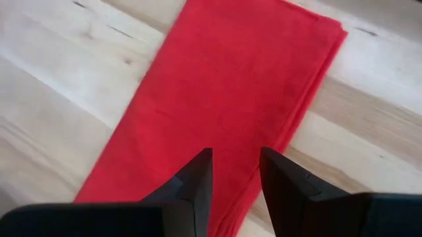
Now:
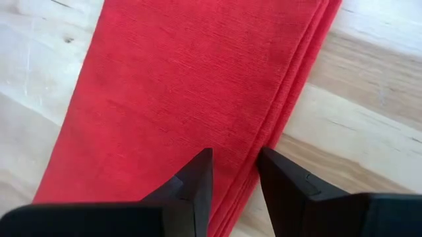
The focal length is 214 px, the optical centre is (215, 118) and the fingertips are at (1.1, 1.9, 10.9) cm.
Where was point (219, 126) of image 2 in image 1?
[243, 136]
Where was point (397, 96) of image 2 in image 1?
[369, 125]
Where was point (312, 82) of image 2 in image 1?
[312, 110]
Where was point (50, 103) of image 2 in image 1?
[107, 110]
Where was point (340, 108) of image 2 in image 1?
[331, 130]
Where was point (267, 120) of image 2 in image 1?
[280, 133]
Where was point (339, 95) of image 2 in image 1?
[331, 120]
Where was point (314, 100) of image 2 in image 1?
[313, 123]
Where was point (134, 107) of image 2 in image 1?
[179, 118]
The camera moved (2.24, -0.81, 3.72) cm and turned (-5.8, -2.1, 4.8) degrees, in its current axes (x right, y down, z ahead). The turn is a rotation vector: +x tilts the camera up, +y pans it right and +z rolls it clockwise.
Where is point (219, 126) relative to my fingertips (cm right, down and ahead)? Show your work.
In image 1: (243, 136)
Lens distortion: small
With the camera's turn undone = (243, 136) rotated by (5.8, 2.1, -4.8) degrees = (251, 112)
Disparity in x = 251 - 219 = 32 px
Pixels from centre = 251 - 215 = 36 px
Depth = (focal length * move right - pixels from centre * move ahead) / disparity = (214 * 2.24 - 36 * 3.72) / 32 = (479.36 - 133.92) / 32 = 345.44 / 32 = 10.8 cm
Right of the camera = (x - centre x) * depth / focal length = (219 - 215) * 10.8 / 214 = 0.2 cm
Down from the camera = (y - centre y) * depth / focal length = (126 - 118) * 10.8 / 214 = 0.4 cm
From the fingertips = (right, down, depth) - fingertips = (0.2, 0.4, 10.8) - (1.1, 1.9, 10.9) = (-0.9, -1.5, -0.1) cm
Would the fingertips close on that exact spot? maybe
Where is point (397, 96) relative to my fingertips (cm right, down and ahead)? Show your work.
In image 1: (369, 125)
Lens distortion: small, but the parallax is too slight for a reliable depth
Estimated depth ~ 9.5 cm
Right of the camera = (x - centre x) * depth / focal length = (397 - 215) * 9.5 / 214 = 8.1 cm
Down from the camera = (y - centre y) * depth / focal length = (96 - 118) * 9.5 / 214 = -1.0 cm
From the fingertips = (right, down, depth) - fingertips = (8.1, -1.0, 9.5) - (1.1, 1.9, 10.9) = (7.0, -2.9, -1.4) cm
Would the fingertips close on that exact spot? no
